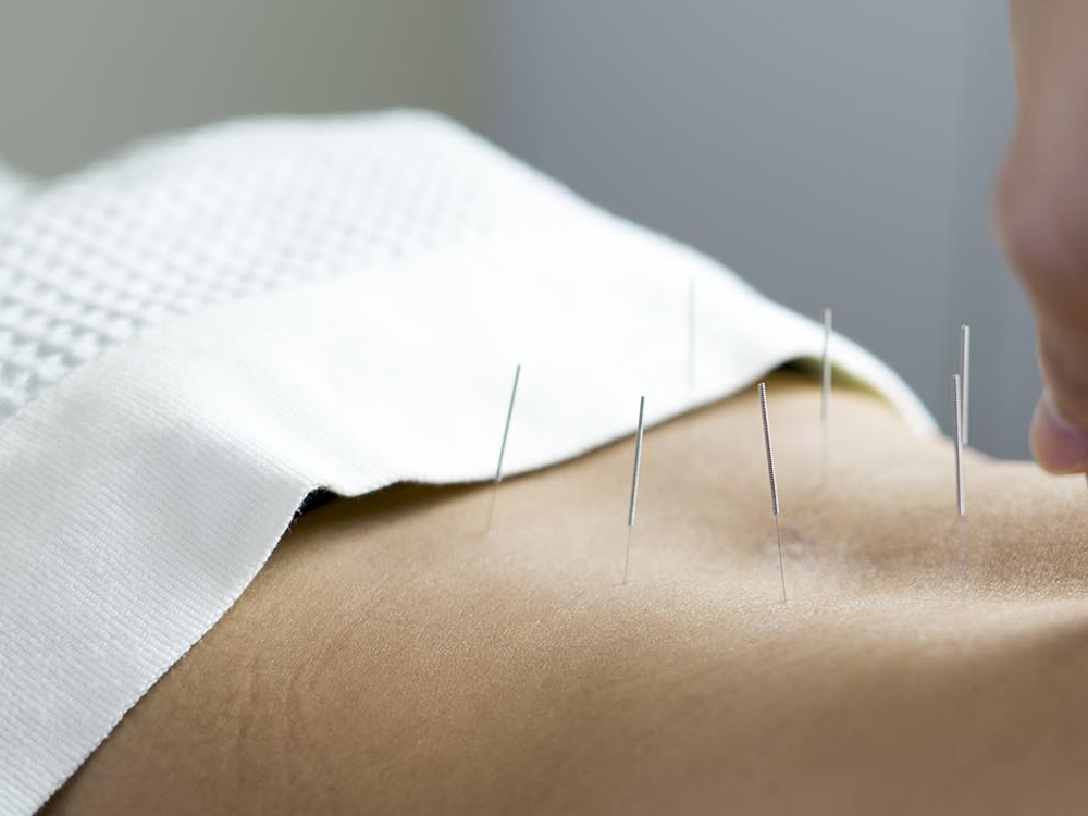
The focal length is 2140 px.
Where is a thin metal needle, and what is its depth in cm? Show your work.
Pixel: (774, 489)
Opposite edges: (761, 384), (783, 602)
Apparent size = sqrt((783 - 761)^2 + (602 - 384)^2) = 219 px
Real size ≈ 4.3 cm
Distance = focal length * real size / apparent size = 2140 * 4.3 / 219 = 42.0 cm
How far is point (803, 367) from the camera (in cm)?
55.2
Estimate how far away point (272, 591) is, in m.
0.410
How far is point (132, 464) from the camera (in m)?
0.417
